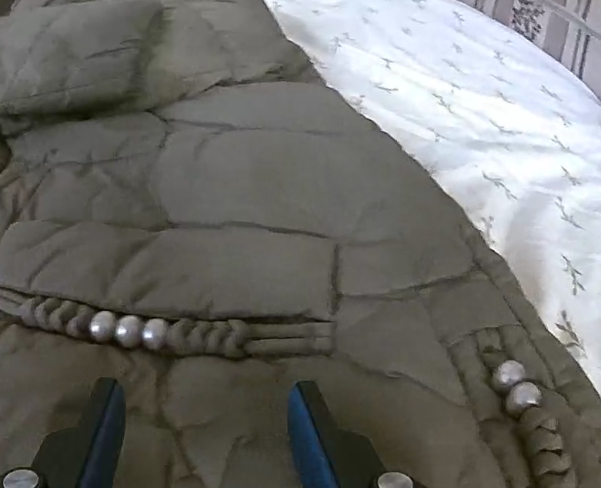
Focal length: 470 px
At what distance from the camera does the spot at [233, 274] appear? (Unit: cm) approx. 17.0 cm
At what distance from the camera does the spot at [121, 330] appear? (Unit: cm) approx. 14.9 cm
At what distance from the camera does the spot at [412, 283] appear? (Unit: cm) approx. 17.1 cm
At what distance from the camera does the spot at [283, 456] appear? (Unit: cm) approx. 12.4 cm
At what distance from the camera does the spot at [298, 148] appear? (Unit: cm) approx. 22.2 cm
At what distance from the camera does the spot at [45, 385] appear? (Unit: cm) approx. 12.8 cm
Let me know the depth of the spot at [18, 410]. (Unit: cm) approx. 11.9 cm
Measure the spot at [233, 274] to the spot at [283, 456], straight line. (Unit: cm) approx. 7.0 cm
